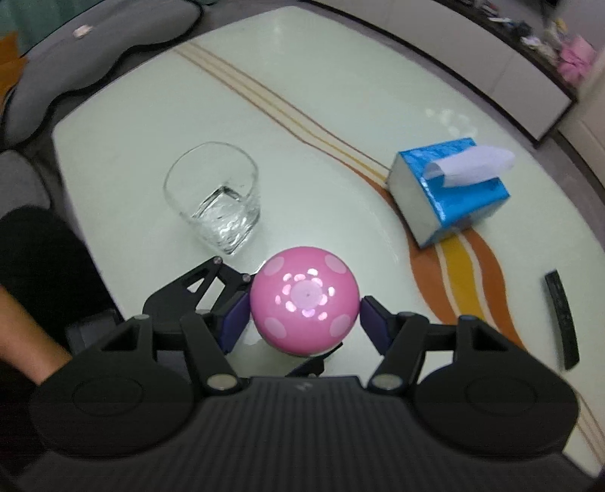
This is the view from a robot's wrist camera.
I want to know how far the tissue box near x=450, y=189 is from pixel x=290, y=352. Give it in centimeters. Reply in plain English.
Pixel x=290, y=352 lies at a distance from the tissue box near x=450, y=189 of about 23.5 centimeters.
How far does pixel x=224, y=88 lie from the point of view of this shot? Give it in centimeters. Reply in plain English.
In this image, the depth of pixel x=224, y=88 is roughly 40.9 centimeters.
Where in the image can you see a pink cap?
x=304, y=299
